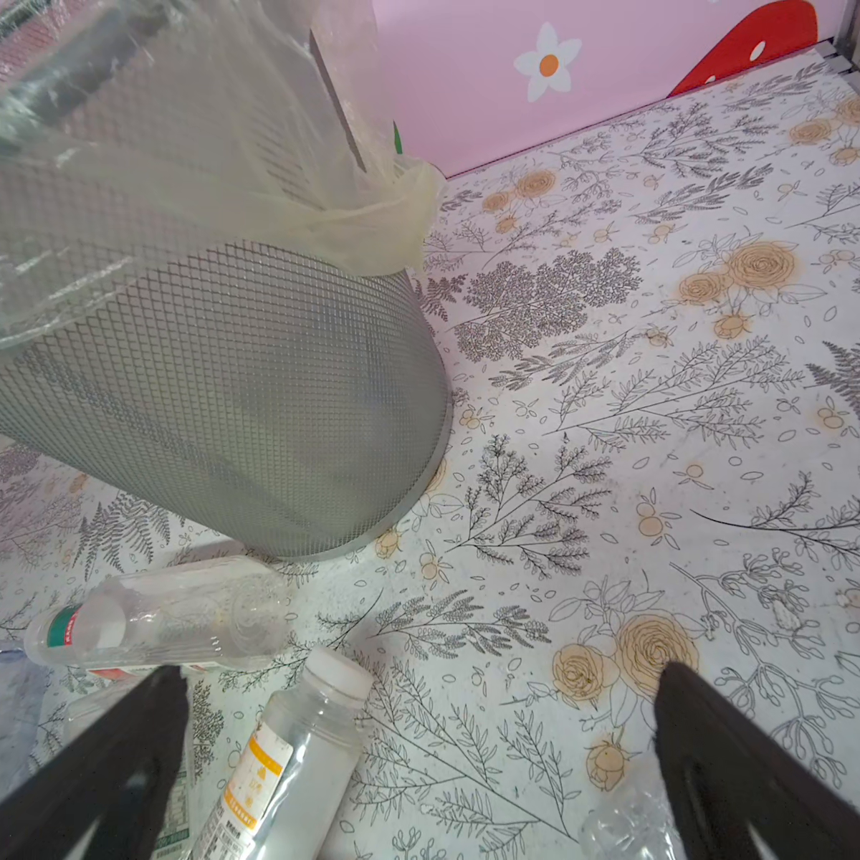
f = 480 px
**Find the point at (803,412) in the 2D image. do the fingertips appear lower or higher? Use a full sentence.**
The fingertips are lower in the 2D image.

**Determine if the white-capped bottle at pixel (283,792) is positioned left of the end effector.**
Yep

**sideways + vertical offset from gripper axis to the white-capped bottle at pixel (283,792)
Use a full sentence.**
In the end effector's frame, pointing the fingers straight at the white-capped bottle at pixel (283,792) calls for a shift of 70 mm to the left and 174 mm down.

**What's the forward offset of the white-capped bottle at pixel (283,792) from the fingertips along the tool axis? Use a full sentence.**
Along where the gripper points, the separation between its tips and the white-capped bottle at pixel (283,792) is 75 mm.

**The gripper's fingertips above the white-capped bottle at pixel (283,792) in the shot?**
Yep.

